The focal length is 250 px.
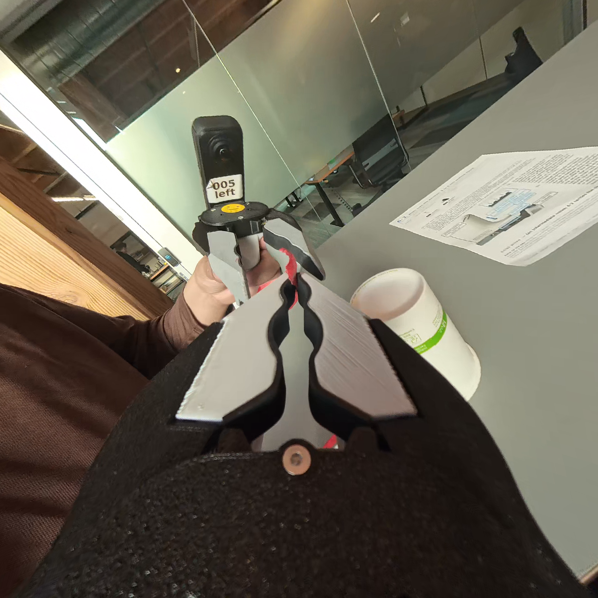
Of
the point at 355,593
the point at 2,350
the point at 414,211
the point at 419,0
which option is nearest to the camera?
the point at 355,593

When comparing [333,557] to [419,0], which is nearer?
[333,557]

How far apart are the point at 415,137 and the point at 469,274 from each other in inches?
172.34

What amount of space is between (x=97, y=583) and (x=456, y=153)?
29.32 inches

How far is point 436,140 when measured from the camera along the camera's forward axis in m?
3.10

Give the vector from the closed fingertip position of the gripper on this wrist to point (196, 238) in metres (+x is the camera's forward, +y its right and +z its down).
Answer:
(0.082, -0.095, -0.042)

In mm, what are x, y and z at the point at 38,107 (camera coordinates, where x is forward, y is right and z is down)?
(1360, -1413, -1037)

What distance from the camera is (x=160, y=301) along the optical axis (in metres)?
0.72

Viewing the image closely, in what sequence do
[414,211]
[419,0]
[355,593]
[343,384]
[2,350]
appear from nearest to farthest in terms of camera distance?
[355,593] → [343,384] → [2,350] → [414,211] → [419,0]

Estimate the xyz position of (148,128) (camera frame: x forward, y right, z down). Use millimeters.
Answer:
(1580, -951, -1072)

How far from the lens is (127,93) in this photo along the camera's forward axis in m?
1.54

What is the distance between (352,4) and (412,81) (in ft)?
2.17

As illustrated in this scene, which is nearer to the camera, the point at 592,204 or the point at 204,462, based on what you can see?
the point at 204,462

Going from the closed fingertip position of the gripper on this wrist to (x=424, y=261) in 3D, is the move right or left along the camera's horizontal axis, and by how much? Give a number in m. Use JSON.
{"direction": "right", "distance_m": 0.184}

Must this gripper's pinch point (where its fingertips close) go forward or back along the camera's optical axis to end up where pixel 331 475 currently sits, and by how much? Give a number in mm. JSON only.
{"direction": "back", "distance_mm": 104}

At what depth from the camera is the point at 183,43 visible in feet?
5.04

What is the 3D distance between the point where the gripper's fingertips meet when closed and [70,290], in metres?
0.67

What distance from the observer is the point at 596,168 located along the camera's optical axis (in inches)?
12.09

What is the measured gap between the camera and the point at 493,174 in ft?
1.38

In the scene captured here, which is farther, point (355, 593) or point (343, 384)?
point (343, 384)

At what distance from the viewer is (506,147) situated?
0.46 metres

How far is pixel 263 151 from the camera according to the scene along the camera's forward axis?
71.92 inches

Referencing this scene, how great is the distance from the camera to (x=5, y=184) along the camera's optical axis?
1.725ft

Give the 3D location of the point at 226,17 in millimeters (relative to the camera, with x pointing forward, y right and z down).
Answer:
(1523, -441, -1706)

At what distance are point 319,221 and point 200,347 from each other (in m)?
3.89

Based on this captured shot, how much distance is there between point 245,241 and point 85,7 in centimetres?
211.6

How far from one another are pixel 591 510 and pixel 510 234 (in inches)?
10.95
